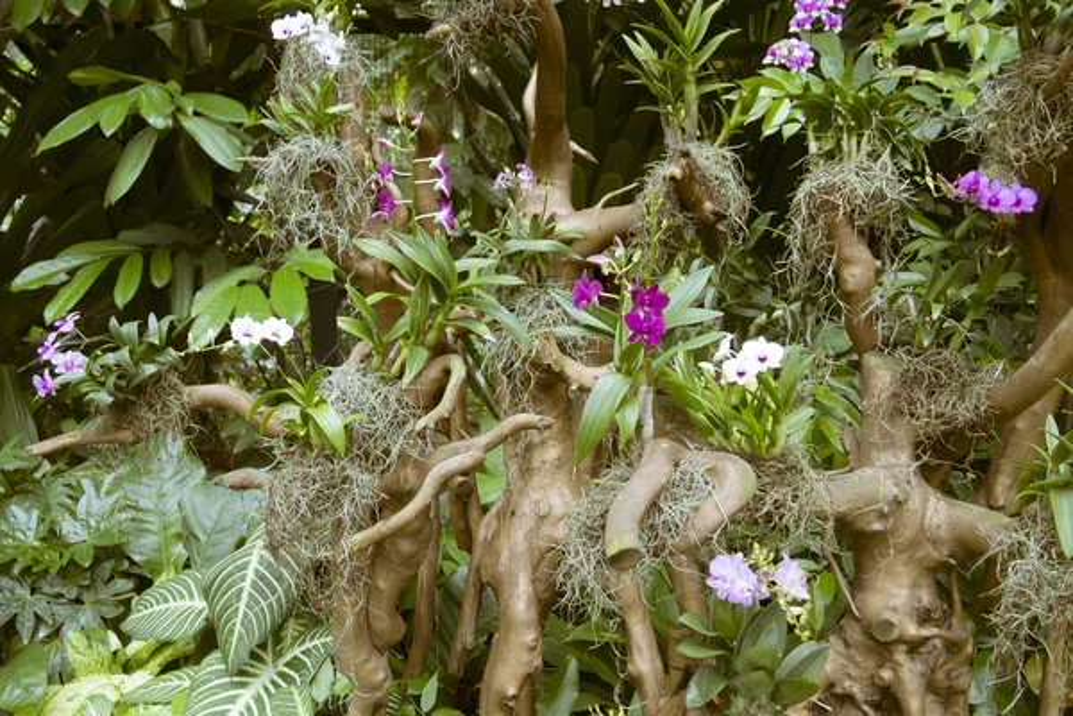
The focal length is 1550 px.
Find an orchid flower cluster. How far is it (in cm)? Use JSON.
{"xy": [639, 299], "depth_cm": 236.4}
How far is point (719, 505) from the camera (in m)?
2.35
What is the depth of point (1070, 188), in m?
2.65
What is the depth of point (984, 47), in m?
2.90
